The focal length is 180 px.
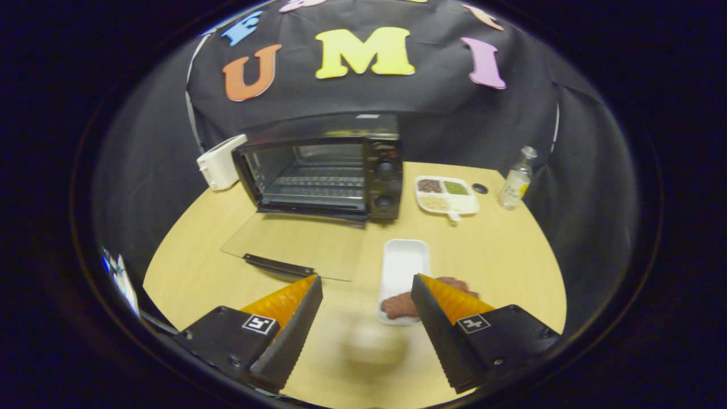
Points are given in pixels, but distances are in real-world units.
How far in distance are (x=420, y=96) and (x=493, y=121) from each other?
1.057 ft

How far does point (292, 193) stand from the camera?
40.1cm

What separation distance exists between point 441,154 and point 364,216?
50.8 cm

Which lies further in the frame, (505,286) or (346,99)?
(346,99)

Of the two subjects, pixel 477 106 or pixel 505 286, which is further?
pixel 477 106

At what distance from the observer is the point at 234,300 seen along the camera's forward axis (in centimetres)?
21.4

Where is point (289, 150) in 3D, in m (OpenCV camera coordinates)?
(-0.239, -0.195, 0.491)

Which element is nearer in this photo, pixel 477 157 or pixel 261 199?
pixel 261 199

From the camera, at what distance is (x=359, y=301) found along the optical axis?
243 mm

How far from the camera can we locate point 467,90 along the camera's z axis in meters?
0.459

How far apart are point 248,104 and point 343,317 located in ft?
2.938

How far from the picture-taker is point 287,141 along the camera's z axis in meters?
0.275

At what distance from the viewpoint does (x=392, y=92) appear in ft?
1.706

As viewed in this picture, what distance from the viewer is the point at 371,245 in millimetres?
336

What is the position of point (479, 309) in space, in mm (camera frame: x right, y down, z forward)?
(67, 71, 77)

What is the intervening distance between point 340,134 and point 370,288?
285mm

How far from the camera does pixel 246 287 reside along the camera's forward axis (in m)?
0.243
